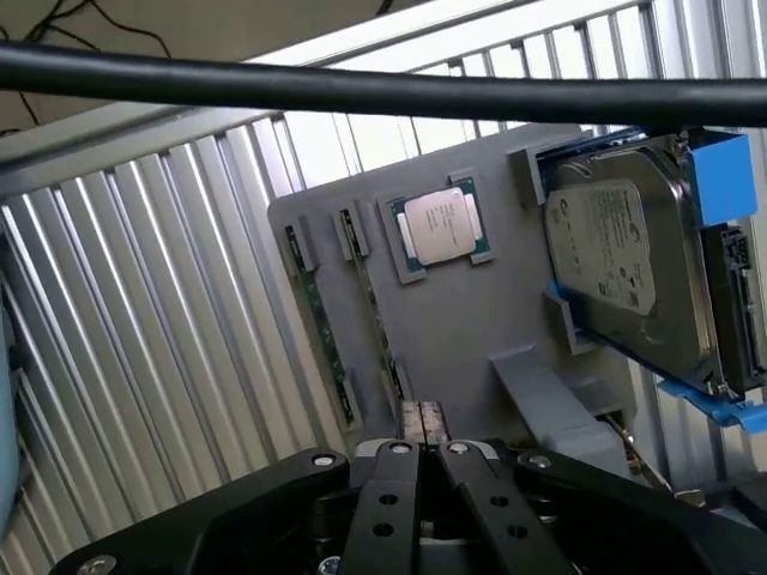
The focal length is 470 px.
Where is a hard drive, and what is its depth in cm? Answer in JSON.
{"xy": [634, 264], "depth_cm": 20.2}
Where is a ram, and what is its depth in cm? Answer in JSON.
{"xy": [379, 319], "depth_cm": 31.7}
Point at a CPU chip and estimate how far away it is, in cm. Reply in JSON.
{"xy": [442, 225], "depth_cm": 29.4}
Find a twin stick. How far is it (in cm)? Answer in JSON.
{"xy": [321, 326], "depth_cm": 30.7}
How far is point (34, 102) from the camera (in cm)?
113.7
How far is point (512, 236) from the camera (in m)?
0.308
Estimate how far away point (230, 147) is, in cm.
30.8
